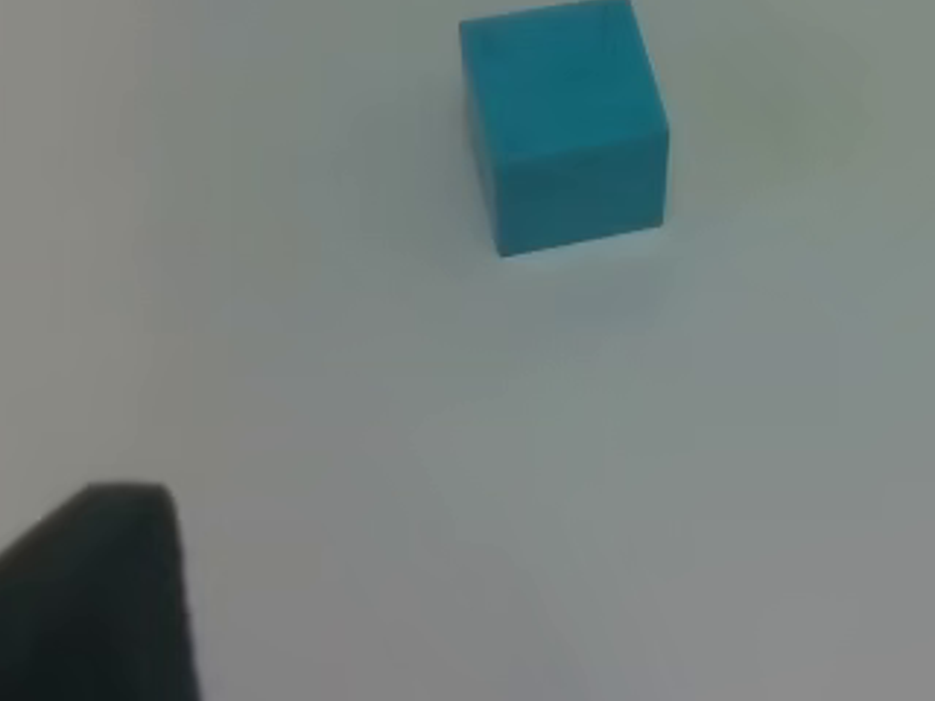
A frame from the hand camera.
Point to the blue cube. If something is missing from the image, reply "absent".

column 565, row 121

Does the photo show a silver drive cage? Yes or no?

No.

